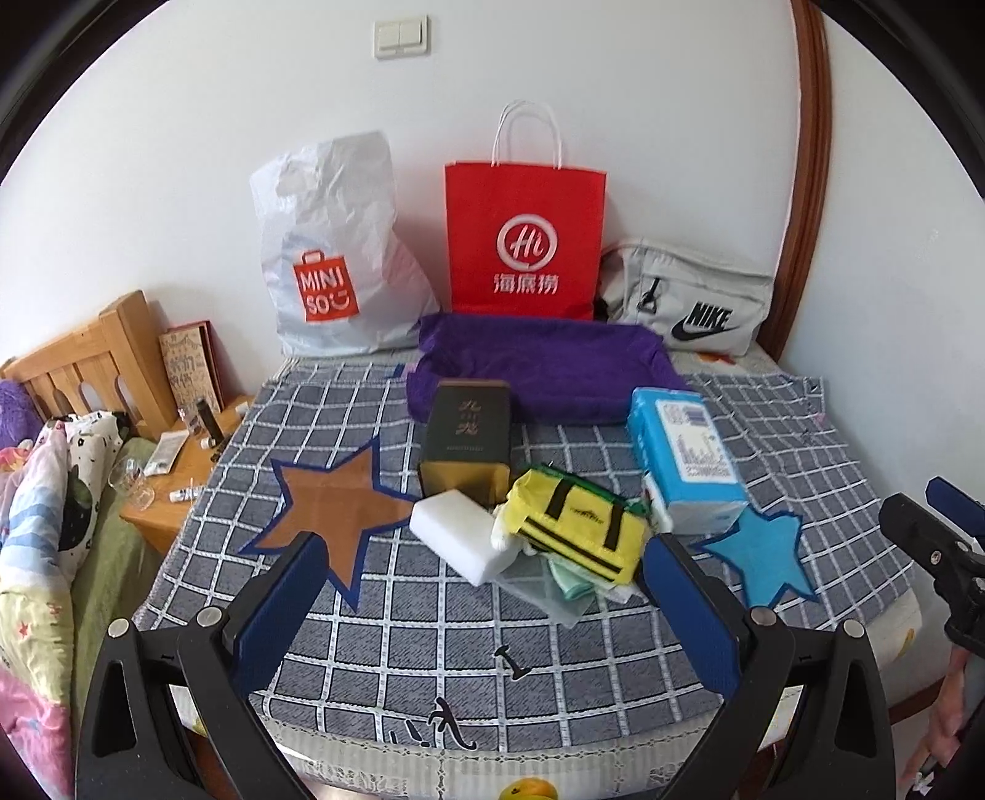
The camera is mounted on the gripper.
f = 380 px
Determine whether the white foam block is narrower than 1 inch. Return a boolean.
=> False
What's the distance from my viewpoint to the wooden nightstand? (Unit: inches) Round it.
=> 24 inches.
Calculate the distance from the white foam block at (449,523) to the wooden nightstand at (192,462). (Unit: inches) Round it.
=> 26 inches.
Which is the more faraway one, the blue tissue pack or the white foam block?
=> The blue tissue pack.
